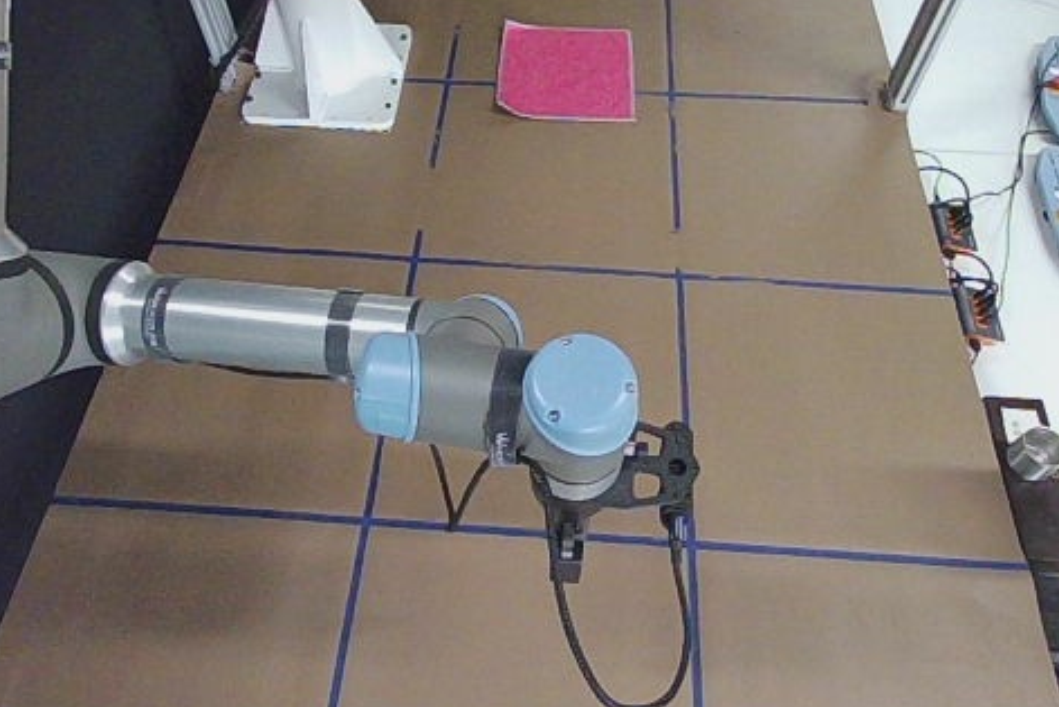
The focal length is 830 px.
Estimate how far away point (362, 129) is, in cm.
140.4
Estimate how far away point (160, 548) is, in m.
1.003
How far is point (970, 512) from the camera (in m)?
1.030
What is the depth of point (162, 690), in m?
0.913
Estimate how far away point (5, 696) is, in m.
0.909
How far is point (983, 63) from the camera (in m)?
1.673
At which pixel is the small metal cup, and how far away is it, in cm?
(1033, 454), 107.9 cm
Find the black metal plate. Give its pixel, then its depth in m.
(1046, 517), 1.063 m
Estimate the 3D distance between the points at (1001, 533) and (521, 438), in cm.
77.1
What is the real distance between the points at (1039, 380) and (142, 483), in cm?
128.6
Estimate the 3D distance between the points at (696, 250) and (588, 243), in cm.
16.4
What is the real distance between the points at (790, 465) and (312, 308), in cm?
67.1
